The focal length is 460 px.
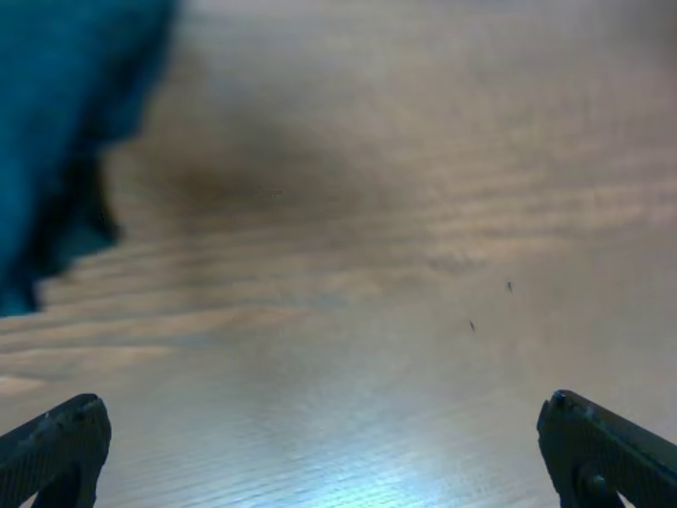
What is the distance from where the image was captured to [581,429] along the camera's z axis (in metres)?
0.082

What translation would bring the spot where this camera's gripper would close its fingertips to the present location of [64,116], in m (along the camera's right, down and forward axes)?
(-0.122, -0.096, 0.109)

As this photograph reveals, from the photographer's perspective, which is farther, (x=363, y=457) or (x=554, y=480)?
(x=363, y=457)

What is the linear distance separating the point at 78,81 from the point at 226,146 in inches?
4.30

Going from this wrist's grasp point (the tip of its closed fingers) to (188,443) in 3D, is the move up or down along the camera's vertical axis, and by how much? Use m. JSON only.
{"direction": "down", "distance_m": 0.075}

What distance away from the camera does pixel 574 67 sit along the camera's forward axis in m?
0.352

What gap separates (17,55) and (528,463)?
13.50 inches

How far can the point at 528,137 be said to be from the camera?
332 millimetres

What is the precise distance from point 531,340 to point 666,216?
0.142 meters

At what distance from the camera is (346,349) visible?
0.282 m

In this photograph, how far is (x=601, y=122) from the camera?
343 millimetres

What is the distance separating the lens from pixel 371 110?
32.3 cm

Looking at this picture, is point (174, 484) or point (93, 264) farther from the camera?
point (93, 264)

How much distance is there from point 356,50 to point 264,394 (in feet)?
0.810

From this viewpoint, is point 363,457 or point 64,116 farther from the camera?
point 363,457

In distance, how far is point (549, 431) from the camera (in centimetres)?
9.4

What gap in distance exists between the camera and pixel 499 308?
30.0 centimetres

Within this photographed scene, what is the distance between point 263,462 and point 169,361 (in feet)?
0.261

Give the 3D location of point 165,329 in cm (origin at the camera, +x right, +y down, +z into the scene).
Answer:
(-10.4, 4.5, 27.2)

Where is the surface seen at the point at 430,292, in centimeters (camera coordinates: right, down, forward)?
(5.9, 2.5, 29.7)

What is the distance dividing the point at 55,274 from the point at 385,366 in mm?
208

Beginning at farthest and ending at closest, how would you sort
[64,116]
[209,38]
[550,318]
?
[209,38] > [550,318] > [64,116]

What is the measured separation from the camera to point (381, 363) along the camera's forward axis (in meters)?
0.283

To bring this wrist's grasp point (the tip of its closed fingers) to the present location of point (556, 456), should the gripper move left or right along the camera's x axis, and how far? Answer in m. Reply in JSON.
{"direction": "right", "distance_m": 0.047}

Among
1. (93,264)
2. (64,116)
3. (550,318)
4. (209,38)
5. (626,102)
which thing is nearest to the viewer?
(64,116)

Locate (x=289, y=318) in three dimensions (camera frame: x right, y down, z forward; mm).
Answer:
(-30, 40, 283)

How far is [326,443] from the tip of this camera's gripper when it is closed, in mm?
189
